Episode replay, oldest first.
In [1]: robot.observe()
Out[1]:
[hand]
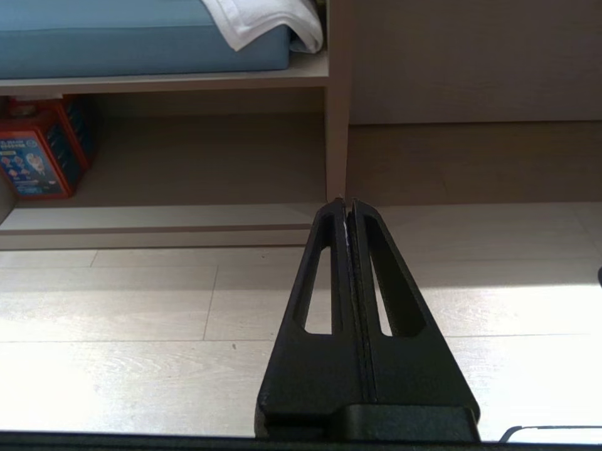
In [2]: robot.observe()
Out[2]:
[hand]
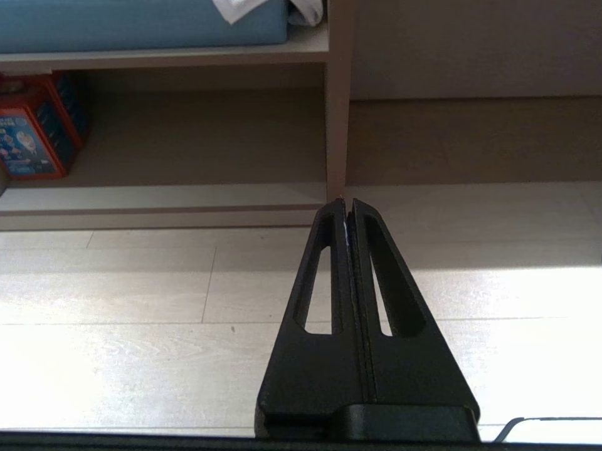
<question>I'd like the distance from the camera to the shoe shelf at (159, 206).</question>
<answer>Approx. 935 millimeters.</answer>
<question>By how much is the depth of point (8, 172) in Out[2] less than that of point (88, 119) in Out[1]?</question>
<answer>183 millimeters.</answer>
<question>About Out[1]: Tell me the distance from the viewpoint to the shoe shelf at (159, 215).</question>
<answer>Approx. 980 millimeters.</answer>
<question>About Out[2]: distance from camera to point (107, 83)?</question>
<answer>Approx. 1226 millimeters.</answer>
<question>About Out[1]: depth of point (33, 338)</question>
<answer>Approx. 844 millimeters.</answer>
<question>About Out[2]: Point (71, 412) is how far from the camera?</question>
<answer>Approx. 716 millimeters.</answer>
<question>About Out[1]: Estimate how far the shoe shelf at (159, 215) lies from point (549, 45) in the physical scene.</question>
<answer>Approx. 1166 millimeters.</answer>
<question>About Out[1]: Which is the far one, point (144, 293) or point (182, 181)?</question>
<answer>Point (182, 181).</answer>
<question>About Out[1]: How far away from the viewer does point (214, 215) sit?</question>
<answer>Approx. 975 millimeters.</answer>
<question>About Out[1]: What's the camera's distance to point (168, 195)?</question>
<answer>Approx. 1028 millimeters.</answer>
